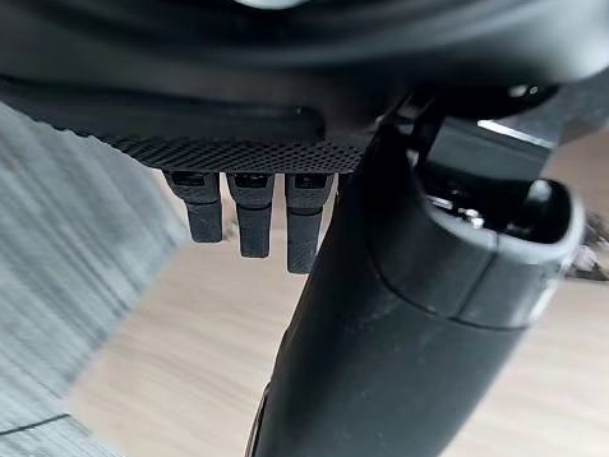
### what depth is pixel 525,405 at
355 mm

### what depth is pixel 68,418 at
704 mm

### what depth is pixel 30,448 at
654 mm

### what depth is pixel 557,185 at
64 mm

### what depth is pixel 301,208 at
158 mm

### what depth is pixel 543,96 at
54 mm

